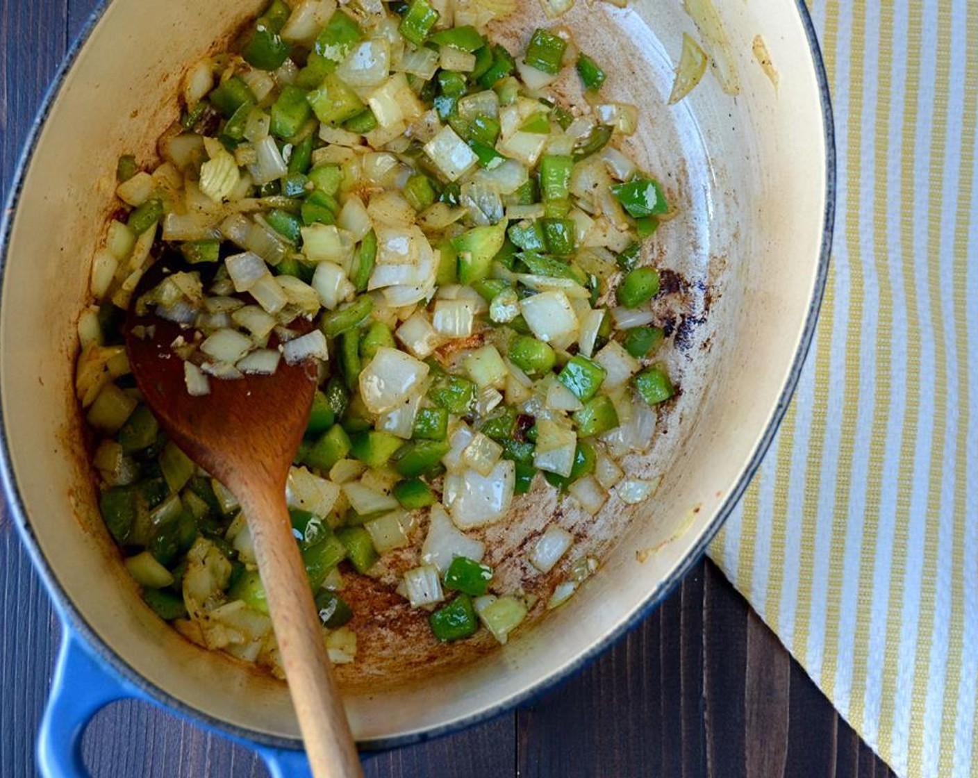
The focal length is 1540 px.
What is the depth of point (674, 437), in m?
0.564
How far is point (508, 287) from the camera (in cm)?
55.7
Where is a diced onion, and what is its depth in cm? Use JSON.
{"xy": [390, 378], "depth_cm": 54.3}
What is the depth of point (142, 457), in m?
0.535
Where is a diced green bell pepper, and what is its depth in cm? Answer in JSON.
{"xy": [364, 261], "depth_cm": 54.2}
